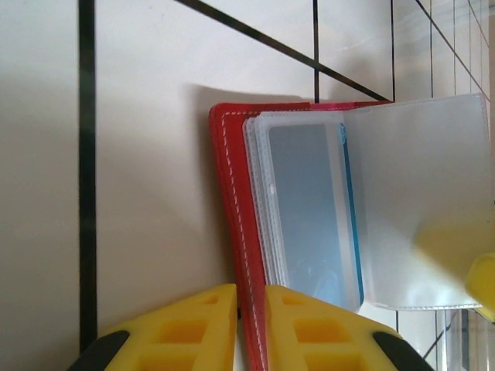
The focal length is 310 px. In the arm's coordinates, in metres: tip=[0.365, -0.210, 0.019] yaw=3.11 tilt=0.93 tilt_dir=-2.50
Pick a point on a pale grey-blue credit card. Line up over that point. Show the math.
Pale grey-blue credit card: pixel (305, 209)
Going straight down, the gripper lands at: (246, 297)
Gap right in the image ≈ 0.026 m
Gap up in the image ≈ 0.027 m
Image right, in the arm's axes = (cos(yaw), sin(yaw)) = (cos(3.11), sin(3.11)) = (-1.000, 0.032)
Image up, in the arm's axes = (-sin(yaw), cos(yaw)) = (-0.032, -1.000)
Move = gap right × image right + gap up × image up = 0.026 × (-1.000, 0.032) + 0.027 × (-0.032, -1.000) = (-0.027, -0.026) m
Goal = tip + move = (0.365, -0.210) + (-0.027, -0.026) = (0.338, -0.236) m
Distance to move = √((-0.027)² + (-0.026)²) = 0.037 m
Lined up already (within 0.02 m)? 0.037 ≥ 0.02, so no
